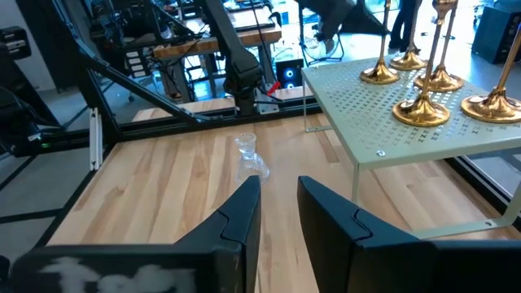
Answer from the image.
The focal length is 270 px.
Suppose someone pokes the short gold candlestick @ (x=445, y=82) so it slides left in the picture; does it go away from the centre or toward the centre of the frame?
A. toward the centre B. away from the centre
A.
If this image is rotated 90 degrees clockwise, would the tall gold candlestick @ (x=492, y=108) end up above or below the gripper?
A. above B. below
B.
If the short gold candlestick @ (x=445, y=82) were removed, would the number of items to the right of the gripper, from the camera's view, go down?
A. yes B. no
A.
